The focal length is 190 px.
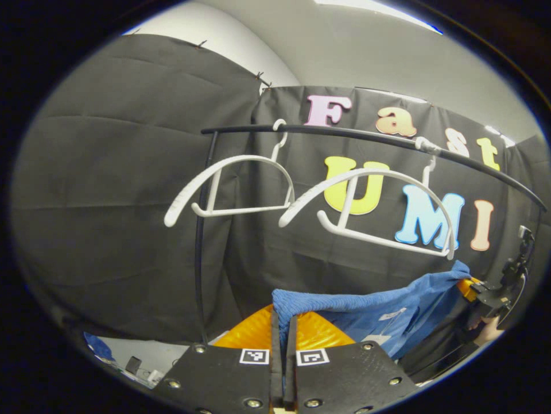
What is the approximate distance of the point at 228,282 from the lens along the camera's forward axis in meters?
1.059

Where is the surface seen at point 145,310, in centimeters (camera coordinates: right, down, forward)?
(-67.9, 60.3, 61.9)

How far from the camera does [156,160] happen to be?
0.649 meters

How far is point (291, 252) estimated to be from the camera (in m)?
0.916

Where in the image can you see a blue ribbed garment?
(369, 310)

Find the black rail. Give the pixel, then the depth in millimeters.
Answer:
(369, 138), 253 millimeters

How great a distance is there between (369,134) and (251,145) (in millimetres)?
917

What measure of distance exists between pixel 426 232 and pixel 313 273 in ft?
2.034

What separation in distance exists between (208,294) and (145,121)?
1.090m

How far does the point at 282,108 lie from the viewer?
3.425 feet

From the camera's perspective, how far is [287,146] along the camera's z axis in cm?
101.3

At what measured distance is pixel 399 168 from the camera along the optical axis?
2.491 feet

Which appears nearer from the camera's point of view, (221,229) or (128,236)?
(128,236)

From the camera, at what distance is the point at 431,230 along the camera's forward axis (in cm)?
62.3

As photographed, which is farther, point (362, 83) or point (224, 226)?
point (362, 83)

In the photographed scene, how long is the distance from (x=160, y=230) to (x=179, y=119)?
0.599 meters

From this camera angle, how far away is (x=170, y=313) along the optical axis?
28.83 inches

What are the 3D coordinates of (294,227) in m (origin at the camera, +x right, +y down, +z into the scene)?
(0.097, 0.120, 0.913)

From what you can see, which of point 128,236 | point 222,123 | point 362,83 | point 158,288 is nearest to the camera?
point 128,236
